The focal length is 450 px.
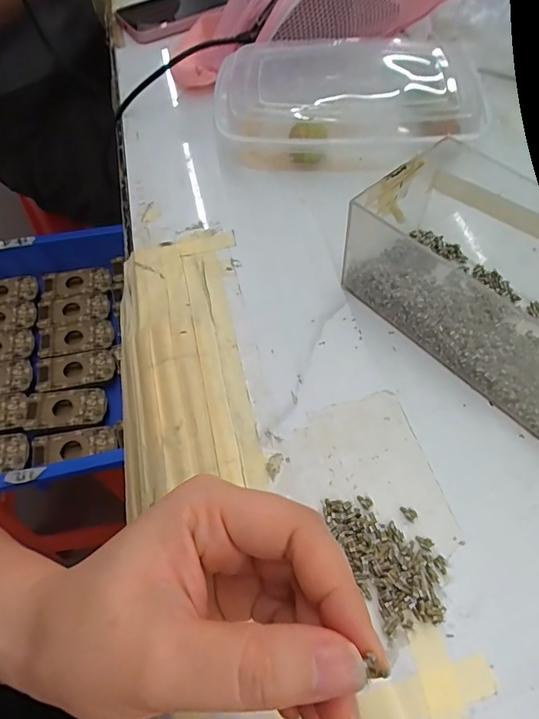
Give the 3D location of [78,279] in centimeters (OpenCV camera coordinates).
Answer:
(-28.7, -12.0, 67.9)

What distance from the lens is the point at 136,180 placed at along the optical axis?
0.375 metres

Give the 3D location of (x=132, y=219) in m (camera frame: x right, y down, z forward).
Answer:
(-0.108, -0.110, 0.355)

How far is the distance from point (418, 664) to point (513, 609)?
52 millimetres

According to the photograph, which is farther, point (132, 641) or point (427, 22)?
point (427, 22)

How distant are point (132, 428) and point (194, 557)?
0.435 ft

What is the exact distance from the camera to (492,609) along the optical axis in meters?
0.209

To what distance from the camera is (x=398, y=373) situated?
27.6 centimetres

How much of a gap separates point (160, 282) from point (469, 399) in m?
0.216

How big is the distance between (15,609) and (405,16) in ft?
1.925

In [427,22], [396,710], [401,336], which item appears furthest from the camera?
[427,22]

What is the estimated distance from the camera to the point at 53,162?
75.2cm

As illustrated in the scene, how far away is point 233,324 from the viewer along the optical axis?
0.298m

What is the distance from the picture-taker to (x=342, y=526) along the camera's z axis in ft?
0.741

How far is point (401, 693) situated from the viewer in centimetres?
19.4

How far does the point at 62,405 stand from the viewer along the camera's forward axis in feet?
1.883

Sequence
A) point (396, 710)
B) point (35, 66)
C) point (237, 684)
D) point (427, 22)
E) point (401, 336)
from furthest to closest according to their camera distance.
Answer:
point (35, 66) > point (427, 22) > point (401, 336) > point (396, 710) > point (237, 684)

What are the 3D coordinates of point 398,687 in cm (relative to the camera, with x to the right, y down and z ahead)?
(5.6, 14.2, 19.5)

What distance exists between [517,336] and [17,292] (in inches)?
25.78

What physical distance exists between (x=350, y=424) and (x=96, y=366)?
1.447ft

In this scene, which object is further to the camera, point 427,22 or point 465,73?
point 427,22

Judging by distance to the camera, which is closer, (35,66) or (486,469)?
(486,469)

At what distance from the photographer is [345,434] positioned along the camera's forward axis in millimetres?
256
